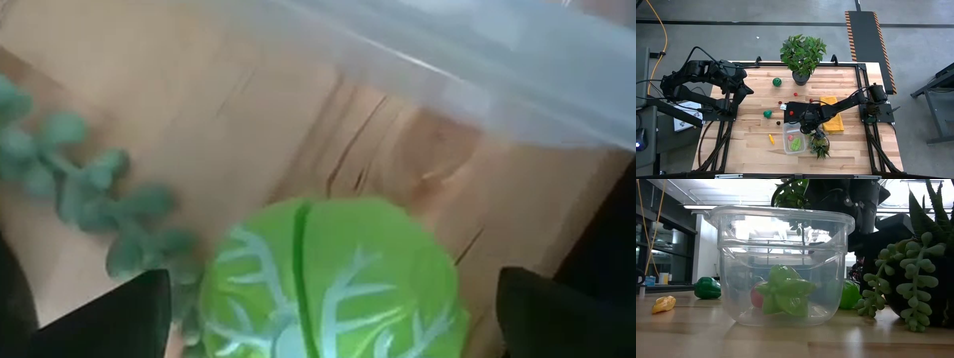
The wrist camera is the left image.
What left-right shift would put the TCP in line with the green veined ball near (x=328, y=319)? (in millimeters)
left: 4 millimeters
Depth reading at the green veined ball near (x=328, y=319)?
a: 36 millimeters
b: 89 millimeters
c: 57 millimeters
b: 89 millimeters
